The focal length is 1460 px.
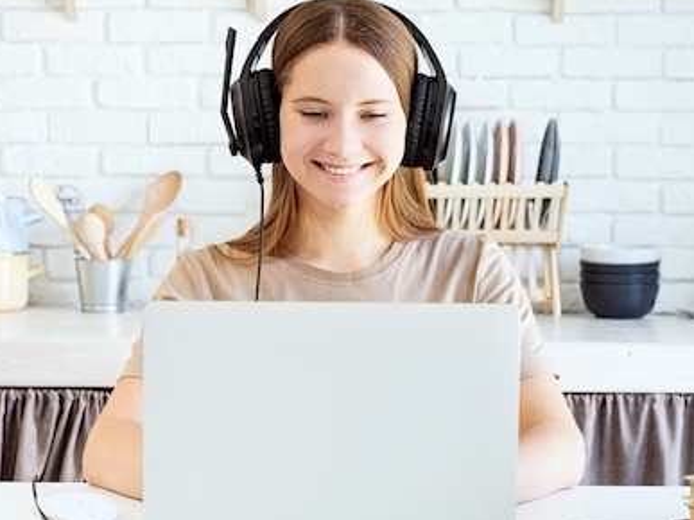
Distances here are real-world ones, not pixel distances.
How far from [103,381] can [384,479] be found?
164cm

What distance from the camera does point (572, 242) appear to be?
3371 millimetres

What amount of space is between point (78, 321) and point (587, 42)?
1.32m

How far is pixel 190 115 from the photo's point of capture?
3.37m

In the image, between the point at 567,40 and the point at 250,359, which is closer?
the point at 250,359

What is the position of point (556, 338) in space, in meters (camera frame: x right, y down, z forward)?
(0.40, 0.15, 2.82)

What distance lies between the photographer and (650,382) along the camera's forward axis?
108 inches

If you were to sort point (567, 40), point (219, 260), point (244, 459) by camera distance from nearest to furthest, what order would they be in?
1. point (244, 459)
2. point (219, 260)
3. point (567, 40)

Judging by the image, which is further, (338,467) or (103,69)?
(103,69)

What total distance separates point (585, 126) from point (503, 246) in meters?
0.37

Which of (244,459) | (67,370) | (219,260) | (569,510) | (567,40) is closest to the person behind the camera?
(244,459)

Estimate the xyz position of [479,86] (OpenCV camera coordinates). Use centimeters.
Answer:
(31, -40, 335)

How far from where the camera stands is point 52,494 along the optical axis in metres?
1.51

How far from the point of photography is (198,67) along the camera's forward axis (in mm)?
3359

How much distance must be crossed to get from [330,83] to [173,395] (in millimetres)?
754

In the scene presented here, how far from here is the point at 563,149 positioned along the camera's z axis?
3.37m

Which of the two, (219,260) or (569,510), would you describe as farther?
(219,260)

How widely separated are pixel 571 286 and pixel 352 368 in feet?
7.46

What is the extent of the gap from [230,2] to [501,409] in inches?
91.8

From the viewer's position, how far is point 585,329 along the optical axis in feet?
9.85

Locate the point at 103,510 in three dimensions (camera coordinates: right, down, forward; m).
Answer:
(-0.22, 0.23, 1.35)

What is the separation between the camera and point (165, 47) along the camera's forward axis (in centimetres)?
336

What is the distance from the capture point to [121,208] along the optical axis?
3.39m
